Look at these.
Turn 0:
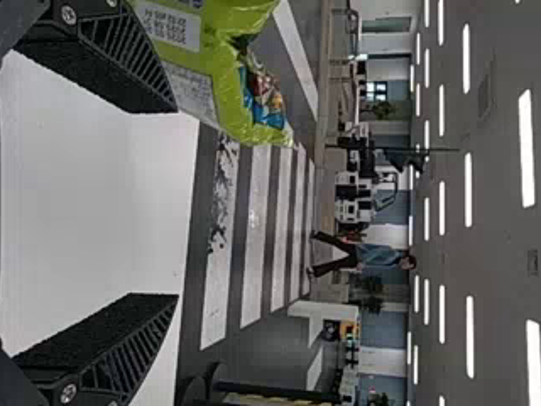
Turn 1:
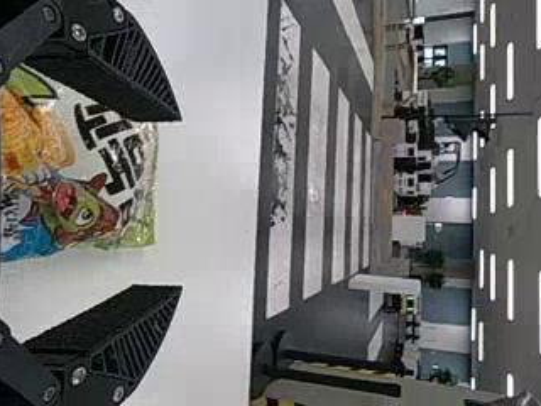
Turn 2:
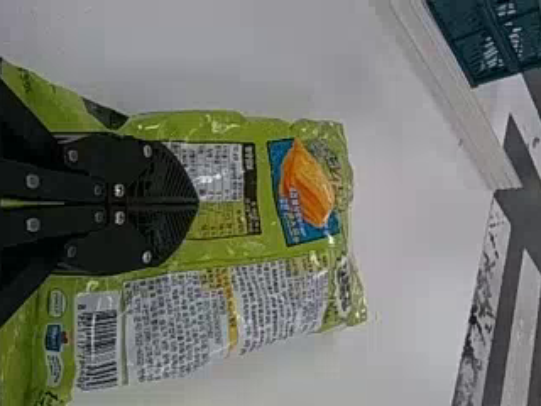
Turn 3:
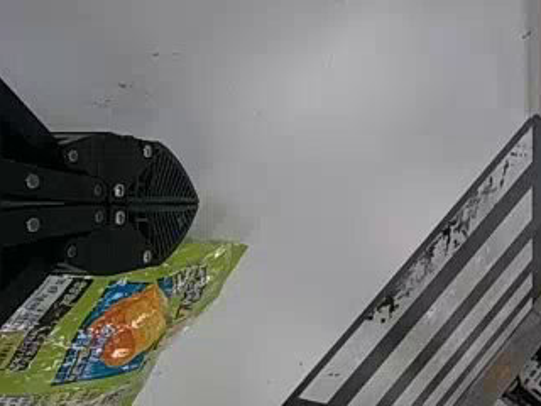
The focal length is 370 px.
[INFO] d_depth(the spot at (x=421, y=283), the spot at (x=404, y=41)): 2.11 m
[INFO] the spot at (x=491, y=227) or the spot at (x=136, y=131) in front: the spot at (x=136, y=131)
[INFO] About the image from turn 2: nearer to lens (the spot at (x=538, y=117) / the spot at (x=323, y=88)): the spot at (x=323, y=88)
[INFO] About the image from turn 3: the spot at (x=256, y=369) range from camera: 0.39 m
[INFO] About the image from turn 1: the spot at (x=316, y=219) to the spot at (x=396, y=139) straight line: 3.86 m
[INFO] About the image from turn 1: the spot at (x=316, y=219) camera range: 3.45 m
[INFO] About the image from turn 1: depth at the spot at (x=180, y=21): 0.46 m
